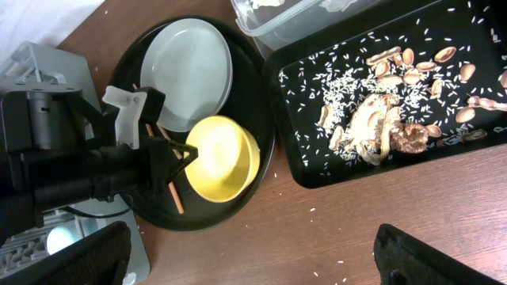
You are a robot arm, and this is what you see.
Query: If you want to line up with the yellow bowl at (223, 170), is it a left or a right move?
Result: Left
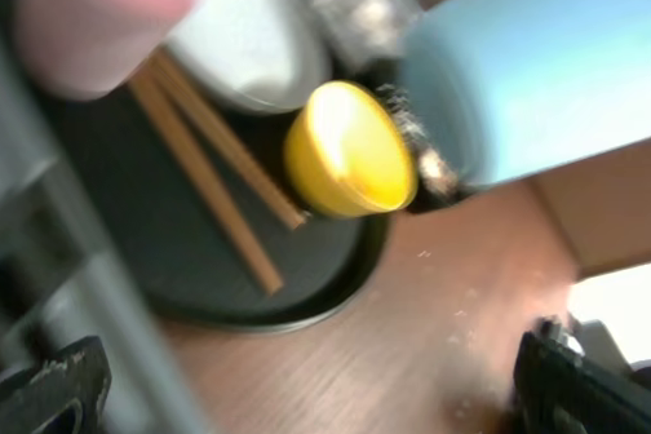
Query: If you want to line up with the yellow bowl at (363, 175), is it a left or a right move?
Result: Right
